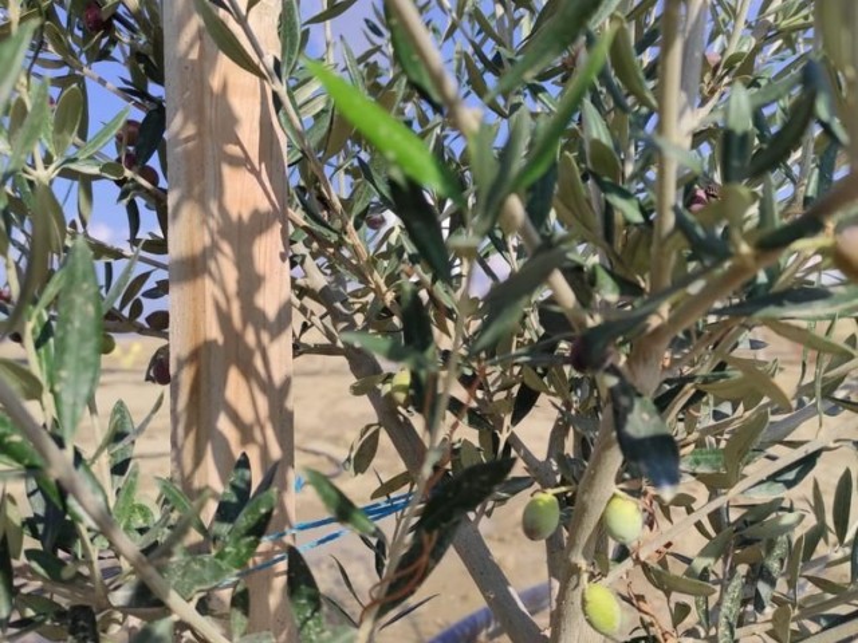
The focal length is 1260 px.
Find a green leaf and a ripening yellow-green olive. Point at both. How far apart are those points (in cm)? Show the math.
Green leaf: pixel (78, 339), depth ≈ 39.7 cm
Ripening yellow-green olive: pixel (624, 519), depth ≈ 47.2 cm
Difference across the image ≈ 19.6 cm
Depth difference = 47.2 - 39.7 = 7.5 cm
Distance = √(difference across the image² + depth difference²) = √(19.6² + 7.5²) = 21.0 cm
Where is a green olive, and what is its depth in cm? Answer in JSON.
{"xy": [602, 610], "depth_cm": 50.5}
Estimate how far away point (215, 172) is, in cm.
57.9
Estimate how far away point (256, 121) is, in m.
0.591
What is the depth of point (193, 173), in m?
0.584
